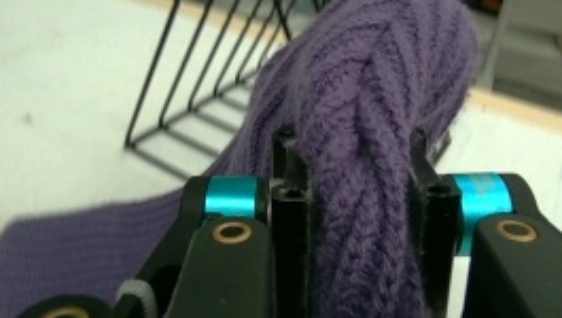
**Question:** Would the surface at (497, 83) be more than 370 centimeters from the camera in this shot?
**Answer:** No

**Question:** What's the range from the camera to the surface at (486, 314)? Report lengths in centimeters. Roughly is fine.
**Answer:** About 7 centimeters from the camera.

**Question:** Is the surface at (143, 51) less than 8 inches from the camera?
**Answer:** No

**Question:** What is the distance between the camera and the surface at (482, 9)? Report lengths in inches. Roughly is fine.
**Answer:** Approximately 107 inches.

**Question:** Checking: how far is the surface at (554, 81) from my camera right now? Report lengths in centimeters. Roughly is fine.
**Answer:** The surface at (554, 81) sits about 198 centimeters away.

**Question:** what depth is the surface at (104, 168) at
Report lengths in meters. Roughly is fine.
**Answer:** 0.31 meters from the camera.

